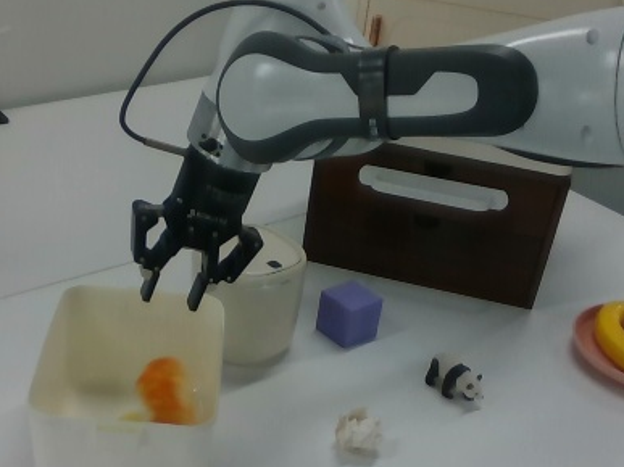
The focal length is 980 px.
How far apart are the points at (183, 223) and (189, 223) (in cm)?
0.9
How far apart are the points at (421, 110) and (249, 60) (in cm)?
14.6
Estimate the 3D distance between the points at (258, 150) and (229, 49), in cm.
14.4
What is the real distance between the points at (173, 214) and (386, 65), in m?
0.32
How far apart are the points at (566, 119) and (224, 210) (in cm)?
36.2
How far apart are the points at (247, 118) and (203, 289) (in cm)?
29.3
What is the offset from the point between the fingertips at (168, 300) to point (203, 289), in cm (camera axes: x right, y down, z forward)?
3.8, -1.2, -1.2
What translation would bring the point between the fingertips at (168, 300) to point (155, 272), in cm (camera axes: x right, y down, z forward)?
-1.0, -2.7, -3.6
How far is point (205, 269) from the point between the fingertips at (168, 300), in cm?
5.6
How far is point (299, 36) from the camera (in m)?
0.84
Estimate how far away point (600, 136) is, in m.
0.67
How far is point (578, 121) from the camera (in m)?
0.67
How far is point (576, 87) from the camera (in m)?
0.66
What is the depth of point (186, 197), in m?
0.94
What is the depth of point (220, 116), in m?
0.78
